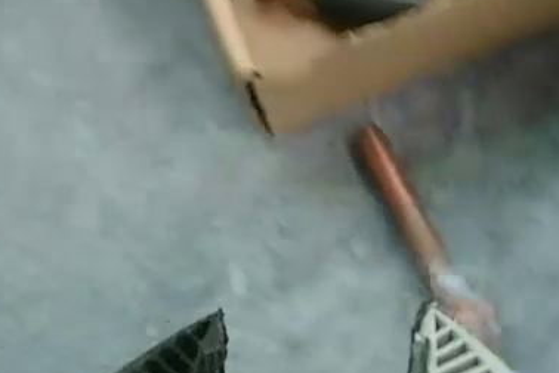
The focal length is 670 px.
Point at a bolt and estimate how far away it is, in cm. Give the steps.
Location: (405, 221)
Edges: (357, 134), (490, 345)
Apparent size = sqrt((490 - 357)^2 + (345 - 134)^2) = 249 px
Physical size ≈ 7.6 cm
Distance = focal length * physical size / apparent size = 670 * 7.6 / 249 = 20.4 cm
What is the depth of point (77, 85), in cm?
24.1
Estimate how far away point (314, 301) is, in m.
0.21
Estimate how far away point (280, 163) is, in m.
0.22
